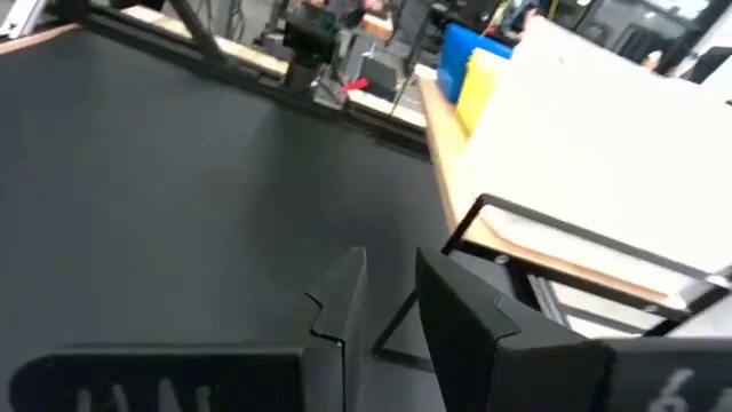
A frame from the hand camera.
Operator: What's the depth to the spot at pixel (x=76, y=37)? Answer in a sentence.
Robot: The spot at pixel (x=76, y=37) sits about 55.0 centimetres away.
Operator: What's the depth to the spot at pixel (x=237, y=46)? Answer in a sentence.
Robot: The spot at pixel (x=237, y=46) sits about 72.9 centimetres away.
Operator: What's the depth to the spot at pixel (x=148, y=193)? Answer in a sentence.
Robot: The spot at pixel (x=148, y=193) sits about 36.9 centimetres away.
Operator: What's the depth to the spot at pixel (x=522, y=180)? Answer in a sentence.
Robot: The spot at pixel (x=522, y=180) sits about 23.3 centimetres away.
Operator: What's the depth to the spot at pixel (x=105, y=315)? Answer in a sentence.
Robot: The spot at pixel (x=105, y=315) sits about 26.7 centimetres away.
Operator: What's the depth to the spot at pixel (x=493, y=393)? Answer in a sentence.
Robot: The spot at pixel (x=493, y=393) sits about 6.2 centimetres away.
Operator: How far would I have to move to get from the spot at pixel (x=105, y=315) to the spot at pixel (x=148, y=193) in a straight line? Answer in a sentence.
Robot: The distance is about 13.9 centimetres.
